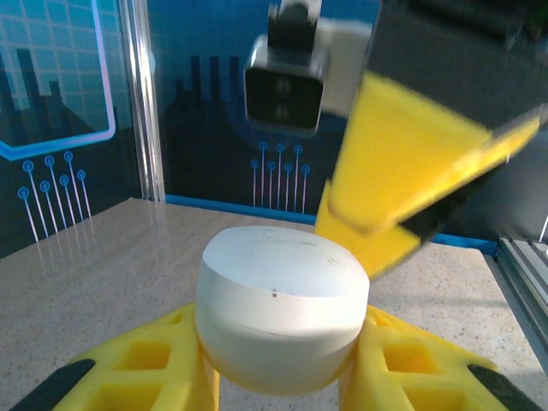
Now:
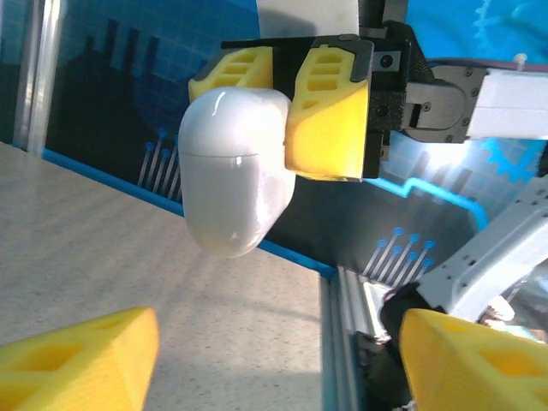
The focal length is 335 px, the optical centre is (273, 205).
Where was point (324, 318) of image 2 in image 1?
[510, 302]
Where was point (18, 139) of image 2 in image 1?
[145, 193]
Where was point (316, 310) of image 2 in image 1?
[498, 293]
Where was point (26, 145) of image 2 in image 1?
[152, 196]
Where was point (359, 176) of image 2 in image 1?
moved
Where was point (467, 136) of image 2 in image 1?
out of view
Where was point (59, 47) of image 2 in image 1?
[157, 100]
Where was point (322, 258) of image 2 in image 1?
[475, 233]
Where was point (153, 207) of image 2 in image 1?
[274, 221]
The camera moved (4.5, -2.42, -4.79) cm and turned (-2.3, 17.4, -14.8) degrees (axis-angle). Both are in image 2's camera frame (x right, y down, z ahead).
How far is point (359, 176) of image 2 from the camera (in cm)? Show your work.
Same point in image 1: it moved, so can't triangulate
Depth ≈ 12.1 cm
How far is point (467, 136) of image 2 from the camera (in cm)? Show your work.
Same point in image 1: out of view, so can't triangulate
Depth ≈ 26.6 cm
